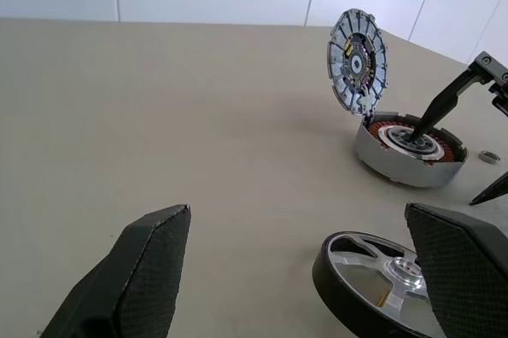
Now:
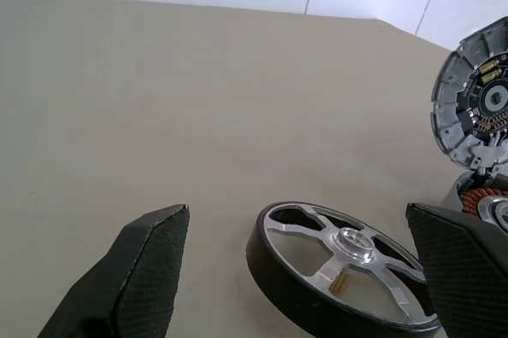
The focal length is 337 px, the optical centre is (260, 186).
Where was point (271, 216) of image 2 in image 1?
[331, 249]
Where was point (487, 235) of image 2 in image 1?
on the gripper
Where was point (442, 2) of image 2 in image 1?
[435, 6]
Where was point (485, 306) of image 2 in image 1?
on the gripper
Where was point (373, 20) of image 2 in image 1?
hidden
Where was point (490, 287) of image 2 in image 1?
on the gripper
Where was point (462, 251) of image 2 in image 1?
on the gripper
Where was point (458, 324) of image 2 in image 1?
on the gripper
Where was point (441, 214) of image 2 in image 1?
on the gripper
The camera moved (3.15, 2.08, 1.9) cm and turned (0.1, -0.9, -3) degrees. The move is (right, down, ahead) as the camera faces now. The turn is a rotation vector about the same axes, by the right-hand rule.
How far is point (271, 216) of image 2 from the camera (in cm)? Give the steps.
In image 1: (331, 249)
Lens distortion: small
With the camera's turn undone = (331, 249) rotated by (-0.1, 0.9, 3) degrees = (333, 254)
Disparity in x = 333 - 271 = 62 px
Pixels from centre = 333 - 260 = 73 px
Depth = (focal length * move right - pixels from centre * move ahead) / disparity = (337 * 3.15 - 73 * 1.9) / 62 = (1061.55 - 138.7) / 62 = 922.85 / 62 = 14.9 cm
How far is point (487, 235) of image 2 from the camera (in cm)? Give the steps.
In image 1: it moves with the camera, so can't triangulate
Depth ~ 7.1 cm
